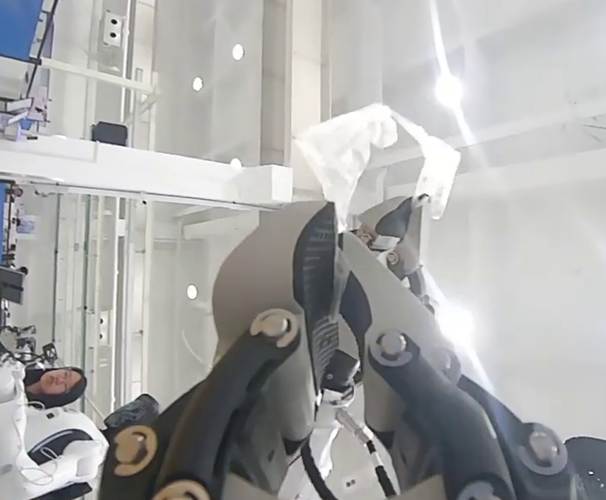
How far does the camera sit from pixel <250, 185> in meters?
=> 6.46 metres
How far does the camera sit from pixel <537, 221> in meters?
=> 5.03 metres
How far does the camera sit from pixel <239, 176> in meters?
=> 6.52 metres
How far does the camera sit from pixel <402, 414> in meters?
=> 0.08 metres
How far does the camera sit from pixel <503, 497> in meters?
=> 0.06 metres
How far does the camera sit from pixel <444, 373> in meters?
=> 0.08 metres
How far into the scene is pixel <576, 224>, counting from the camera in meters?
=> 4.70 metres
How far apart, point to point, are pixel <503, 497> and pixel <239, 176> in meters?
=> 6.64 metres
